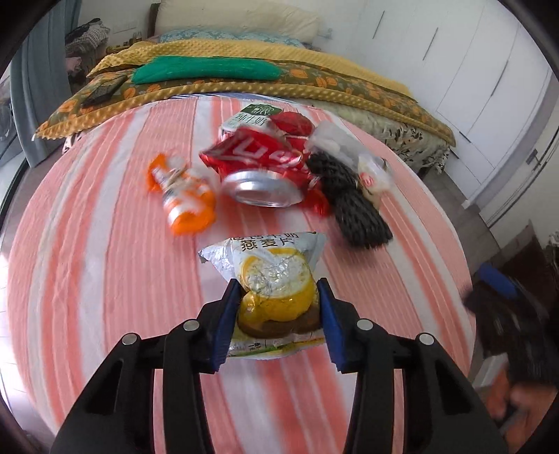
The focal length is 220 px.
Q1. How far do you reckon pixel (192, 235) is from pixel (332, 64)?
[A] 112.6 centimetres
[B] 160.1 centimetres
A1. A

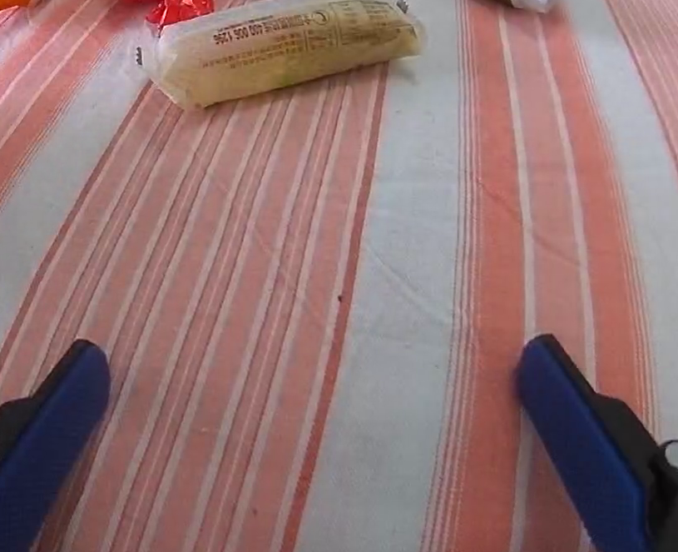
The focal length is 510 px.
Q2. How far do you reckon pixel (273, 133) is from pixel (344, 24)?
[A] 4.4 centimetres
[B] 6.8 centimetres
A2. A

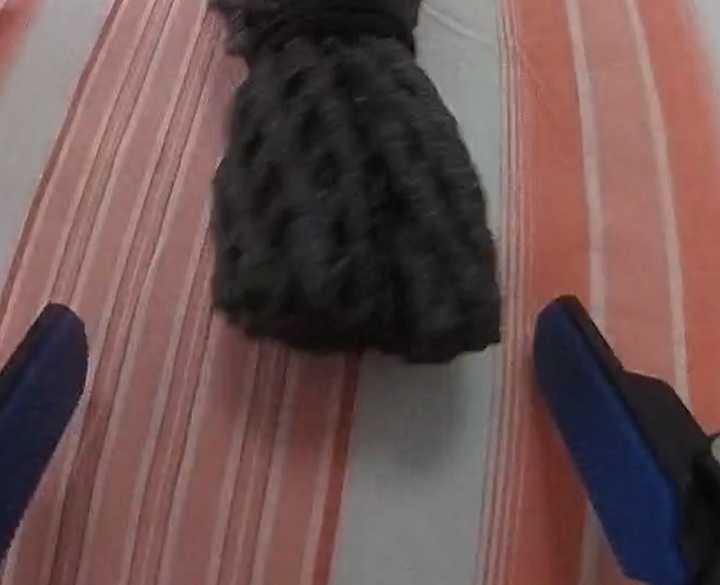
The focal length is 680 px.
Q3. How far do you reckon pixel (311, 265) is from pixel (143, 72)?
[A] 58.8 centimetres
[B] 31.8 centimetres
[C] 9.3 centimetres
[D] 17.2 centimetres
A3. C

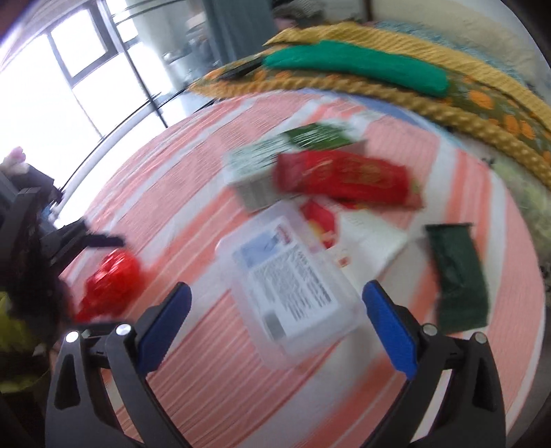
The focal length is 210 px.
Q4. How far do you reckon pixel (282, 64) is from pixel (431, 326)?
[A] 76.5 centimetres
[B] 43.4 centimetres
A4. B

